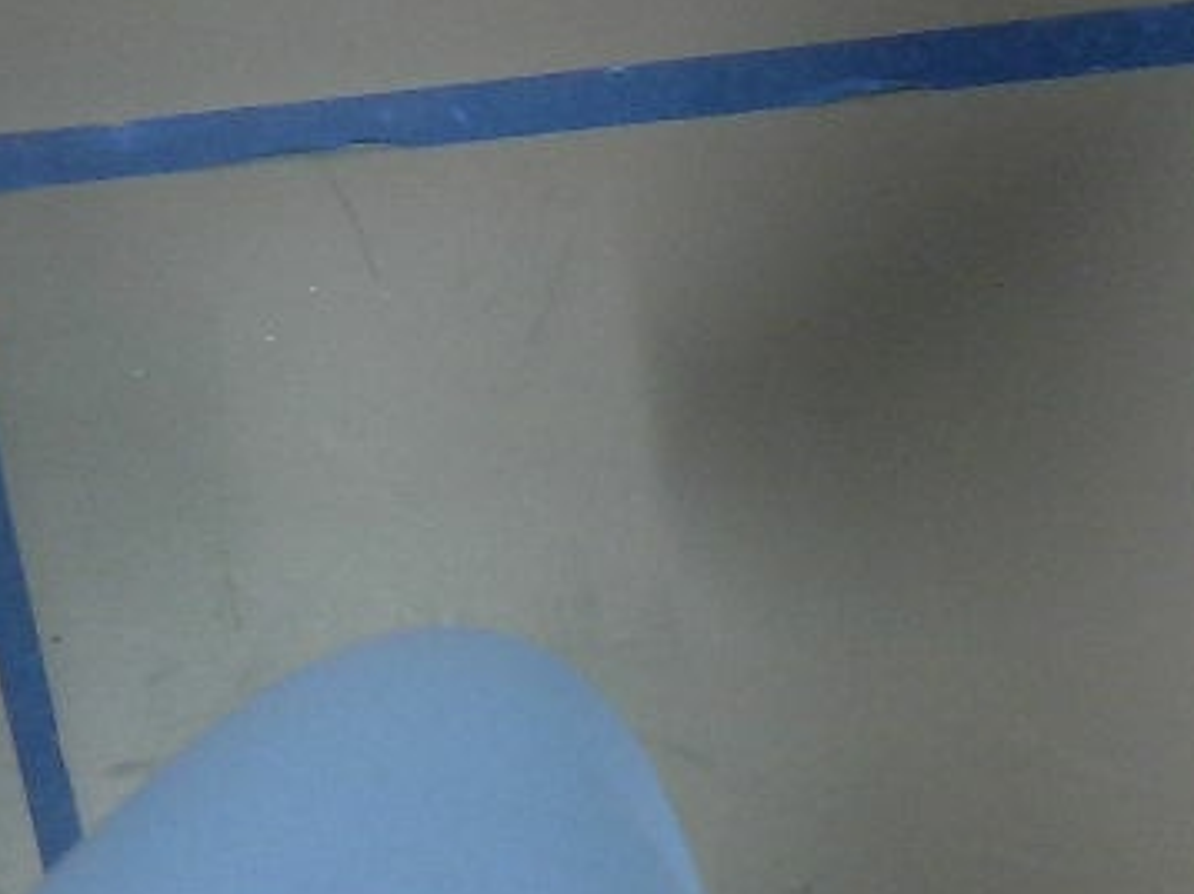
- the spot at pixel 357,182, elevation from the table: 0 millimetres
